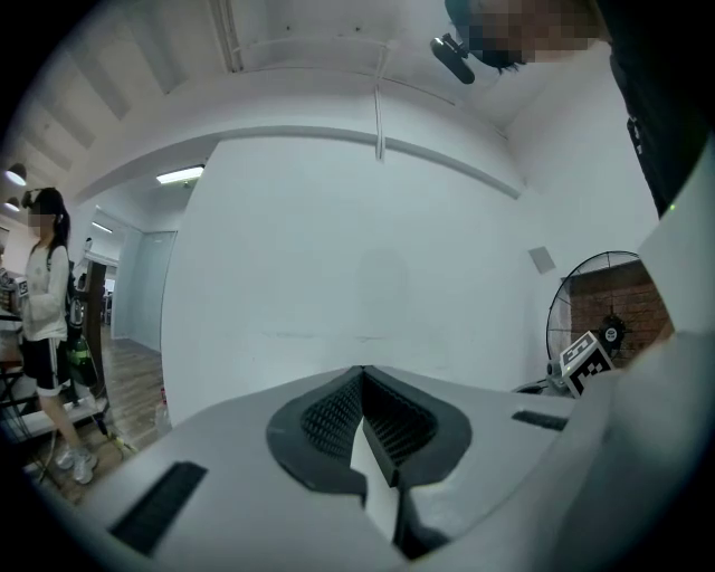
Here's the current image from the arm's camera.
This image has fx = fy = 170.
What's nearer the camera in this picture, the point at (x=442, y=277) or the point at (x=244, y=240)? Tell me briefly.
The point at (x=244, y=240) is the nearer one.
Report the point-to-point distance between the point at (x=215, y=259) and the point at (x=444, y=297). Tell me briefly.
~1107 mm
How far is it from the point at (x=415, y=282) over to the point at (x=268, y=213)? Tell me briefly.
Around 760 mm.
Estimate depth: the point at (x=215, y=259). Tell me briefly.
The depth is 631 mm.
